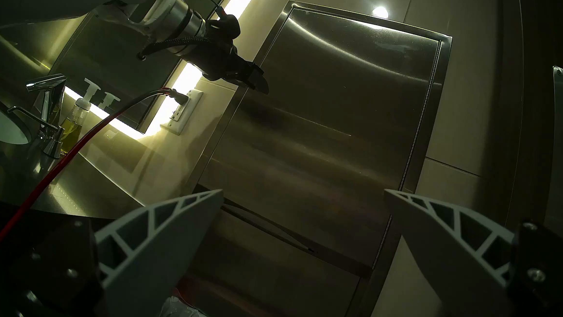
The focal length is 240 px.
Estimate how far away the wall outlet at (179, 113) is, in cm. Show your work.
Real size ≈ 12.0 cm
Edges: (169, 131), (193, 89)
Size in pixels = sqrt((193 - 169)^2 + (131 - 89)^2) = 48 px
Depth = focal length * real size / size in pixels = 240 * 12.0 / 48 = 60.0 cm
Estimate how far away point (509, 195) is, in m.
0.379
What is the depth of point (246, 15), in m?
0.653
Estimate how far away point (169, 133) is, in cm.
55.8
